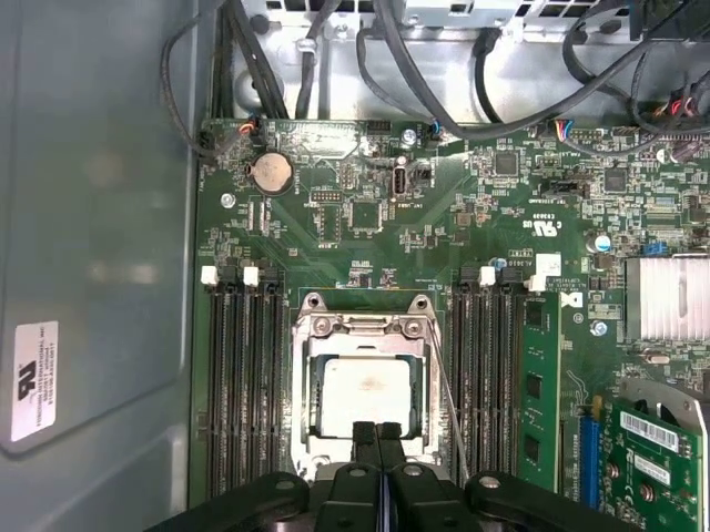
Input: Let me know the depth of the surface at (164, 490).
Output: 21.0 cm.
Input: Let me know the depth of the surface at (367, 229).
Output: 23.0 cm.
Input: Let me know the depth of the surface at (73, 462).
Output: 13.6 cm.
